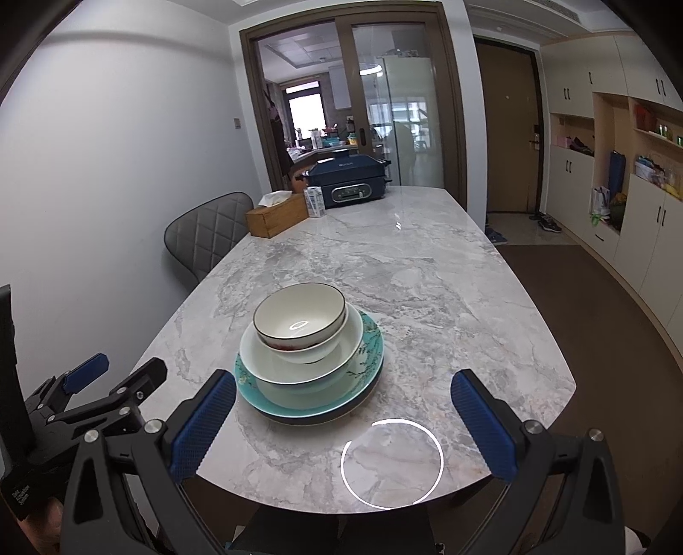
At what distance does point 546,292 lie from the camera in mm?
1453

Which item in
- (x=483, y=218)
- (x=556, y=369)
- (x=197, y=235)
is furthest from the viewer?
(x=483, y=218)

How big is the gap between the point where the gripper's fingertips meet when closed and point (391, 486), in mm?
187

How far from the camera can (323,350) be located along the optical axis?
0.953 feet

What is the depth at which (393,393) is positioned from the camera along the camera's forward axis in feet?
1.022

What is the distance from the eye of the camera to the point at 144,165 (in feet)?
2.584

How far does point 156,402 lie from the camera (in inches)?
13.33

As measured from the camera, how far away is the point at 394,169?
2031mm

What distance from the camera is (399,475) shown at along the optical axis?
22.4 centimetres

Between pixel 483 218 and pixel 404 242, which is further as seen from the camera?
pixel 483 218

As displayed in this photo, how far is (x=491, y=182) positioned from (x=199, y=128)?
118.85 inches

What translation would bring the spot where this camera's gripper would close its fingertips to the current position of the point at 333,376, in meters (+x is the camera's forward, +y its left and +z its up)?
(0.145, 0.011, -0.050)

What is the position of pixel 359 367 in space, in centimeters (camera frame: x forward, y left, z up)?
(33.0, -2.1, -9.2)

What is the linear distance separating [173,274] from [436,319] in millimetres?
1147

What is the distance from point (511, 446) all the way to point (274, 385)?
0.793ft

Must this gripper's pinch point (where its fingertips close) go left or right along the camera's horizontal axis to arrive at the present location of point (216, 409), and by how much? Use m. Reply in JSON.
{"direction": "left", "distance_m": 0.053}

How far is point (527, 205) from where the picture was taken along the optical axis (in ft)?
8.715

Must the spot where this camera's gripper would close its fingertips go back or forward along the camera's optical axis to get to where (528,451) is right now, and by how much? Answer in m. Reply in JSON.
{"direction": "back", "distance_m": 0.075}

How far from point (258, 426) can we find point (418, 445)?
0.653 ft

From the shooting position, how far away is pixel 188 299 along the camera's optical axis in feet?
1.965

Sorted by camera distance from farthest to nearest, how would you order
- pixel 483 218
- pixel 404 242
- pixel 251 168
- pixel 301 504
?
1. pixel 483 218
2. pixel 251 168
3. pixel 404 242
4. pixel 301 504

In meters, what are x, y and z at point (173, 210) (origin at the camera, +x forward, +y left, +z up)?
(1.014, 0.809, 0.410)

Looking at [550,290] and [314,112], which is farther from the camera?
[314,112]

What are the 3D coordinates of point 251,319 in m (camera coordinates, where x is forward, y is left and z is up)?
(0.489, 0.178, -0.044)

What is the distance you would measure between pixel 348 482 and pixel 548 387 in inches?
11.12

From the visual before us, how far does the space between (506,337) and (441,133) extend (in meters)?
1.959

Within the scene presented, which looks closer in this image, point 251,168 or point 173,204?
point 173,204
